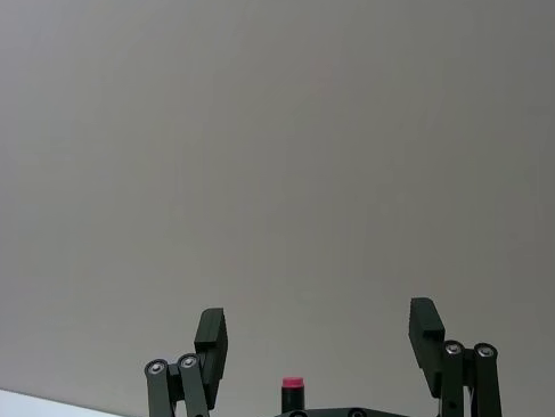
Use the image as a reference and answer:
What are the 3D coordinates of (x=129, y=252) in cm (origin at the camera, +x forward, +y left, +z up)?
(44.3, 14.2, -4.2)

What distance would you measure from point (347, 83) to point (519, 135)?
0.106m

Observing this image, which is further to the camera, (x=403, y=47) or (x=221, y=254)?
(x=221, y=254)

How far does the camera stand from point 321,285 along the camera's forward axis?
35.2cm

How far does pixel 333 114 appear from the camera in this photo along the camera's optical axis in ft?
0.956

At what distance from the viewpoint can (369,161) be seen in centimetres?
29.2

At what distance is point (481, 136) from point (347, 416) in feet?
0.674

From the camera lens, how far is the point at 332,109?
29.1 centimetres

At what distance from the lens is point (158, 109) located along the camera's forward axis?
1.179 feet

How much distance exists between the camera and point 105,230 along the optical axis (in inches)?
17.59

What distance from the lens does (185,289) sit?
16.84 inches

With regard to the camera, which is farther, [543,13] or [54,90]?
[54,90]

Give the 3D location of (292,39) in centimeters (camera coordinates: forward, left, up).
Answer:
(28.4, -1.0, 10.9)

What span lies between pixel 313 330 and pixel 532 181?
20.7 cm

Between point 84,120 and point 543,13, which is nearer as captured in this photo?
point 543,13

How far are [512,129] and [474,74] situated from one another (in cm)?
3.8

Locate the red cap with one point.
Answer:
[290,382]

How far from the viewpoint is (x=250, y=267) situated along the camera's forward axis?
37.9 cm
